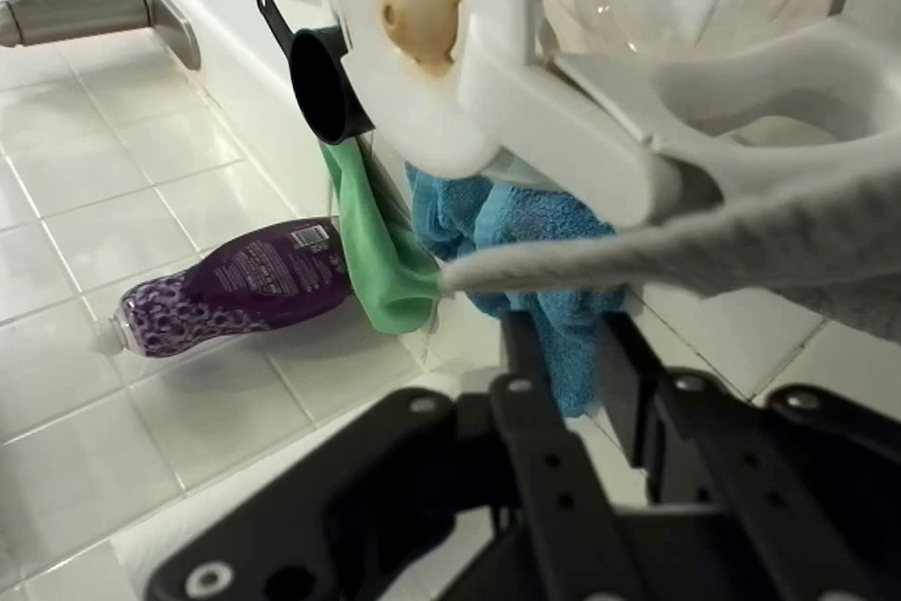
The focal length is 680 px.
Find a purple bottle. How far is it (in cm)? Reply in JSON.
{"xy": [268, 281], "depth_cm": 56.2}
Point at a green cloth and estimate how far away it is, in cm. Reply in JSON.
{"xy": [391, 263], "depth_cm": 49.6}
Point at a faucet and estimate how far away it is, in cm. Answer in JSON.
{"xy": [71, 7], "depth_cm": 72.9}
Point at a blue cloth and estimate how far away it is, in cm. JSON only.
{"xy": [473, 212], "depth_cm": 39.5}
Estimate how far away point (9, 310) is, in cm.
58.1
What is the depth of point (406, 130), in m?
0.224
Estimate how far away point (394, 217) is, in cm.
50.9
